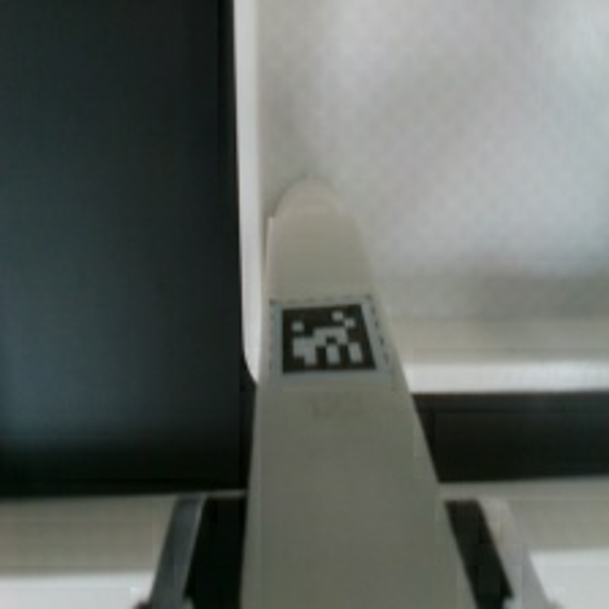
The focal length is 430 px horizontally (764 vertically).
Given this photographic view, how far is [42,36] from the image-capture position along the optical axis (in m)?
0.16

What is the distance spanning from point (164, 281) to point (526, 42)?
154 millimetres

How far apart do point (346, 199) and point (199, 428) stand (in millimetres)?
89

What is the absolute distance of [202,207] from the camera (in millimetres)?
176

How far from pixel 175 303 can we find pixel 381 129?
0.315ft

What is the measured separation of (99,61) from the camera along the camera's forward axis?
0.538 feet

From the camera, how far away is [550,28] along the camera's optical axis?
0.539 ft

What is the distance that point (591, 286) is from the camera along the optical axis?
7.35 inches

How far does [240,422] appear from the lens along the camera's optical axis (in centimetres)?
19.7

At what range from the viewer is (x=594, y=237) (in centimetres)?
18.2

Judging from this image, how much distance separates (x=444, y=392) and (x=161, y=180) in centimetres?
13.4

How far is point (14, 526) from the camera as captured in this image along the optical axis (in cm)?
18.9

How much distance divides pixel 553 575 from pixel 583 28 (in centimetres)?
12.6

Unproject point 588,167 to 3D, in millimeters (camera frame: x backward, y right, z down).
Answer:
(-176, 114, -30)

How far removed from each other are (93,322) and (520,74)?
184 millimetres

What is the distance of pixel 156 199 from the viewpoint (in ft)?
0.58

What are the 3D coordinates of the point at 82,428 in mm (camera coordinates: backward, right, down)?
(-196, -103, 33)

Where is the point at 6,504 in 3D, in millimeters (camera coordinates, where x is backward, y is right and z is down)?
(-197, -138, 53)

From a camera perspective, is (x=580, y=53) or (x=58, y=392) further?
(x=58, y=392)

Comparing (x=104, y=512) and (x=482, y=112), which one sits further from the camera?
(x=104, y=512)

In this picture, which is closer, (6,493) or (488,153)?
(488,153)
